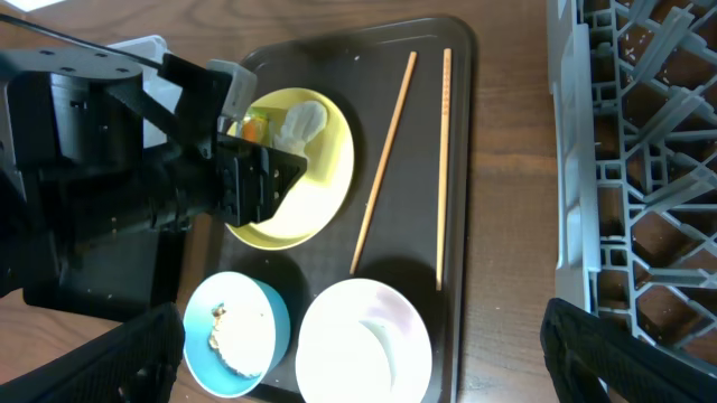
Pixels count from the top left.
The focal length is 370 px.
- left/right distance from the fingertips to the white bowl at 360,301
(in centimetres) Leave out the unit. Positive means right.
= +0.3
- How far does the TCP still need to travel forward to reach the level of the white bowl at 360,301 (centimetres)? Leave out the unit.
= 18.4
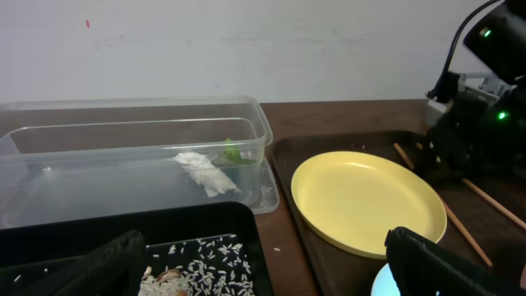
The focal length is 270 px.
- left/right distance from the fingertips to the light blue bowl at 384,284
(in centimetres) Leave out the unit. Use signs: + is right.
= +9.5
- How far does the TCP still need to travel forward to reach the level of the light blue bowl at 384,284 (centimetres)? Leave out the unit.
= 7.0
